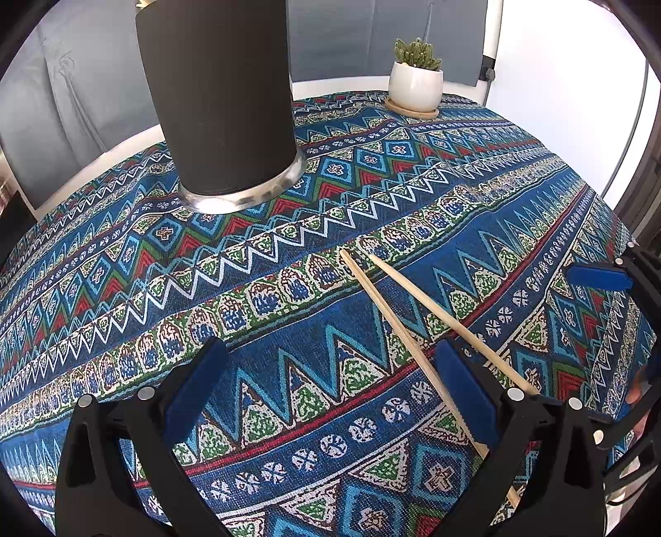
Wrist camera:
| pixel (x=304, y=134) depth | 24.6 centimetres |
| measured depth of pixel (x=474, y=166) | 22.1 centimetres |
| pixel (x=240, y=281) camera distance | 13.7 centimetres |
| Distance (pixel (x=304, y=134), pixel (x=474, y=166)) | 18.4 centimetres |
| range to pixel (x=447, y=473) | 7.7 centimetres |
